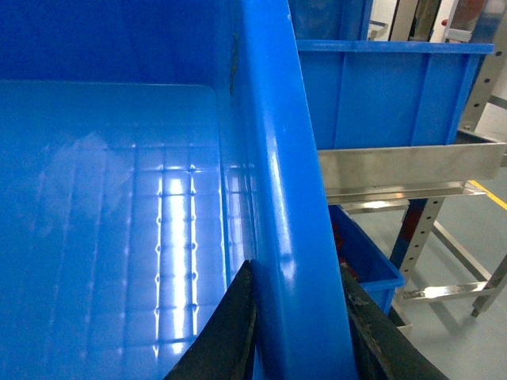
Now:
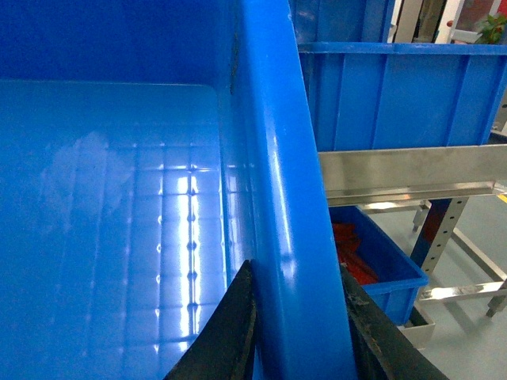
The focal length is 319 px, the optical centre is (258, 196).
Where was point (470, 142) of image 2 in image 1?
[436, 141]
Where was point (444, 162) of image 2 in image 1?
[410, 162]
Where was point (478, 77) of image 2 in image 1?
[442, 76]
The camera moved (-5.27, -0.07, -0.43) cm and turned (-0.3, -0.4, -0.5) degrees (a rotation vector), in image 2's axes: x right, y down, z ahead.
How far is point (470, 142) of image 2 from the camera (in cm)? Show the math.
Same point in image 1: (436, 141)
Lens distortion: small
Without the rotation = (436, 141) rotated by (0.3, 0.4, 0.5) degrees = (440, 141)
Parallax in x = 440 - 470 = -30 px
Pixels from centre = 440 - 258 = 182 px
Depth = (focal length * move right - pixels from centre * move ahead) / parallax = (319 * (-5.27) - 182 * (-0.43)) / (-30) = (-1681.13 - (-78.26)) / (-30) = -1602.87 / (-30) = 53.4 cm
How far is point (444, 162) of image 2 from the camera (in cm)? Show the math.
Same point in image 1: (410, 162)
Lens distortion: small
Without the rotation = (410, 162) rotated by (0.3, 0.4, 0.5) degrees = (413, 162)
Parallax in x = 413 - 444 = -31 px
Pixels from centre = 413 - 258 = 155 px
Depth = (focal length * move right - pixels from centre * move ahead) / parallax = (319 * (-5.27) - 155 * (-0.43)) / (-31) = (-1681.13 - (-66.65)) / (-31) = -1614.48 / (-31) = 52.1 cm
